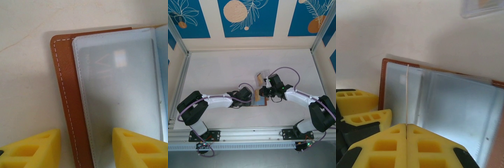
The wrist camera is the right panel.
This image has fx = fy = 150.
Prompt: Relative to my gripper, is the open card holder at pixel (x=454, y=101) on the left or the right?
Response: From what I can see, right.

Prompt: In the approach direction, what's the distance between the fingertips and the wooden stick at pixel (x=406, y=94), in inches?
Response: Approximately 3.2 in.

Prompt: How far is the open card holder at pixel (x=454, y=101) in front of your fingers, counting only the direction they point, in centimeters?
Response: 5.0 cm more.

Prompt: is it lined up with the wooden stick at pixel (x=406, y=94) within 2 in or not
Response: Yes

